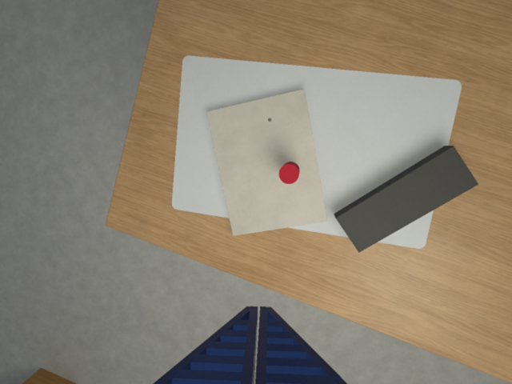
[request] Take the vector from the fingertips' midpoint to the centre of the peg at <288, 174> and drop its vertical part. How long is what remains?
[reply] 3.0 centimetres
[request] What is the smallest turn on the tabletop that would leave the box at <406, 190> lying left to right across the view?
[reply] 35 deg
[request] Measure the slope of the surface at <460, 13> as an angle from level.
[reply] 0 deg
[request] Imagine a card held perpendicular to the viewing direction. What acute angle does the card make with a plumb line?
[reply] 77 deg
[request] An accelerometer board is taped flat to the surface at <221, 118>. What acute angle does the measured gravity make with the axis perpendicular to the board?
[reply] 0 deg
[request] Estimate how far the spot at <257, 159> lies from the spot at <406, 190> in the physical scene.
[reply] 23.0 centimetres
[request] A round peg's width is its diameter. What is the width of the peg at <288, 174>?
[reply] 2.9 centimetres
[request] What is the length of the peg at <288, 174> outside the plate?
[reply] 5.5 centimetres
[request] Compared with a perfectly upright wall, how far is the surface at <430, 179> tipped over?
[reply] 90 deg
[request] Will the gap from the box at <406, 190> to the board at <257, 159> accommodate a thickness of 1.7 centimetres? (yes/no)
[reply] no
